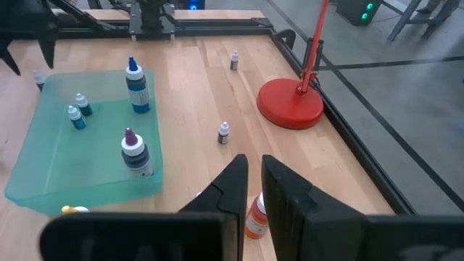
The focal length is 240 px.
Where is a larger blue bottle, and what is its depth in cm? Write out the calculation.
Pixel: (135, 80)
Edge pixels: (128, 86), (145, 82)
Apparent size = √((145 - 128)² + (86 - 82)²) = 17 px
Real size ≈ 3.2 cm
Depth = focal length · real size / apparent size = 240 · 3.2 / 17 = 45.2 cm
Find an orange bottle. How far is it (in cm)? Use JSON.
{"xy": [257, 217], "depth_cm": 30.2}
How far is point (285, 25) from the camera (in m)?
3.053
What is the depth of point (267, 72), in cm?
62.6
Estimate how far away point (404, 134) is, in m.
1.944
